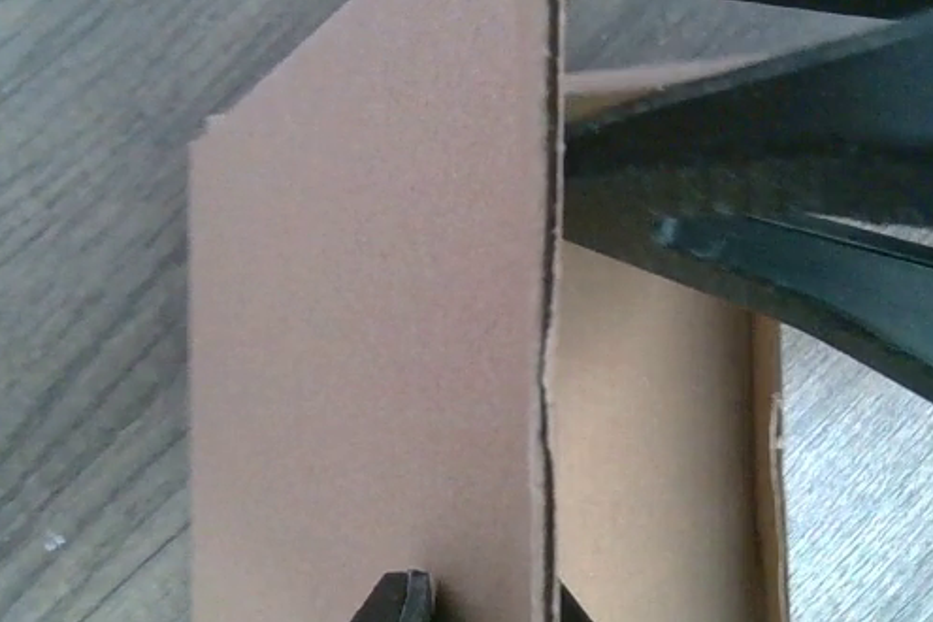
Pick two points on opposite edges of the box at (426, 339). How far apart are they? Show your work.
Real size ~ 15.9 cm
Edges: (191, 343), (763, 335)
Size in the image = sqrt((763 - 191)**2 + (343 - 335)**2) = 572 px
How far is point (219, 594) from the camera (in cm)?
18.3
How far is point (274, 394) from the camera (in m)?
0.143
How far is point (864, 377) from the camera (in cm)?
21.5
